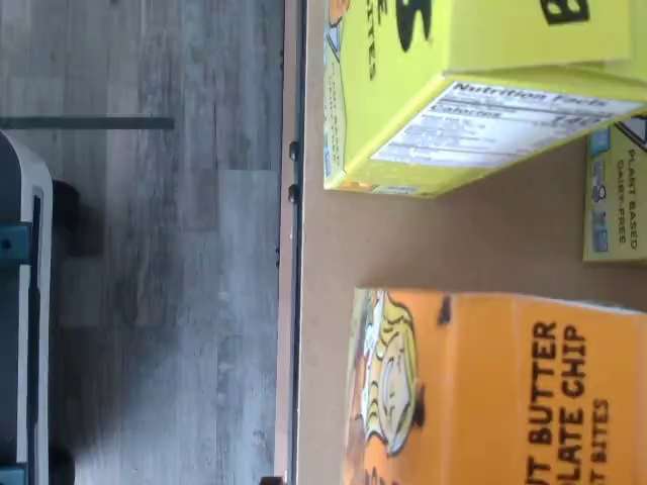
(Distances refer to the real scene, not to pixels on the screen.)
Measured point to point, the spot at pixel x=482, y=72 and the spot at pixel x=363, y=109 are 7 centimeters apart.
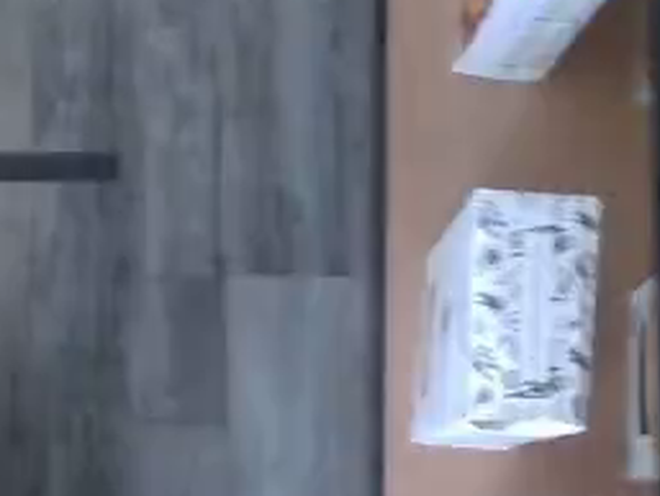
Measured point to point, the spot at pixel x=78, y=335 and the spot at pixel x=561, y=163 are 33 centimeters apart.
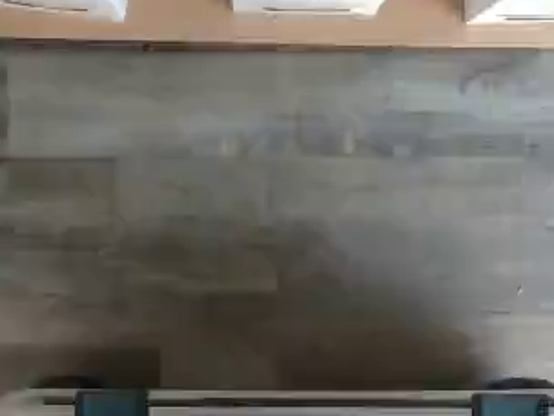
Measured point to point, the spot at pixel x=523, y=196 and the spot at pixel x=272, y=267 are 23 centimeters apart.
